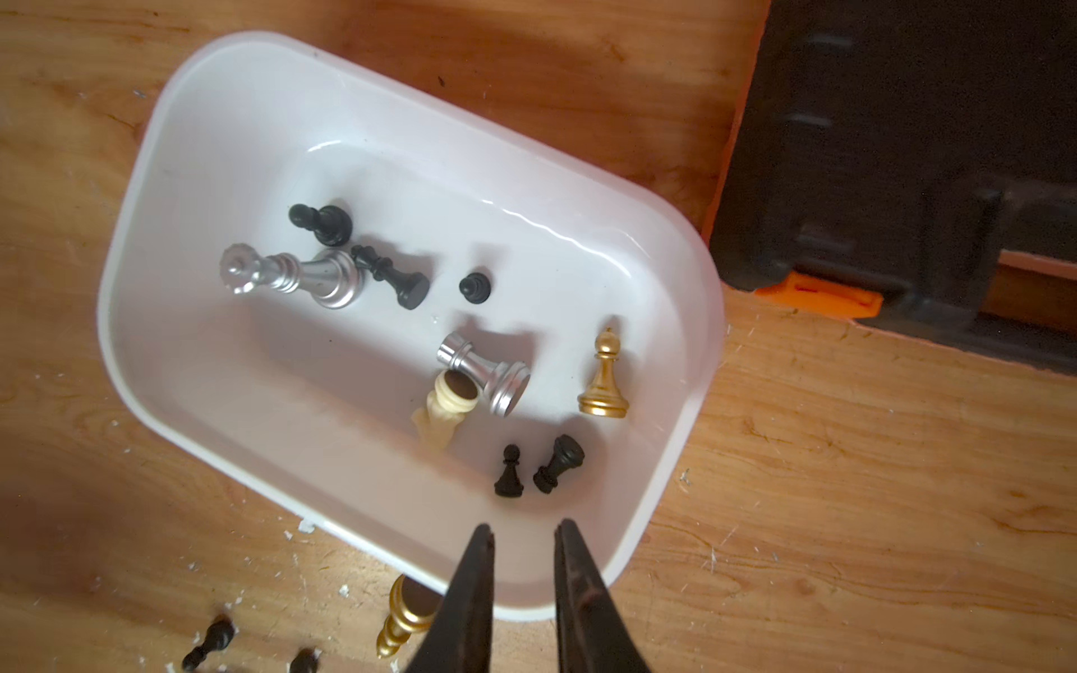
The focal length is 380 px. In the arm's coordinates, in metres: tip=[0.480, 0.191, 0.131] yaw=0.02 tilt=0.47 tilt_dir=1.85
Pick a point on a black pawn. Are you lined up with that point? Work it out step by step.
Black pawn: pixel (566, 459)
Going straight down, the gripper lands at: (555, 426)
Offset right in the image ≈ 0.007 m
Offset up in the image ≈ -0.013 m
Image right, in the arm's axes = (cos(yaw), sin(yaw)) = (cos(0.02), sin(0.02)) = (1.000, 0.020)
Image up, in the arm's axes = (-sin(yaw), cos(yaw)) = (-0.020, 1.000)
Move = offset right × image right + offset up × image up = 0.007 × (1.000, 0.020) + (-0.013) × (-0.020, 1.000) = (0.007, -0.013) m
New position = tip + move = (0.480, 0.191) + (0.007, -0.013) = (0.487, 0.178) m
Distance to move = √(0.007² + (-0.013)²) = 0.015 m
Lined up (within 0.02 m)? 0.015 < 0.02, so yes
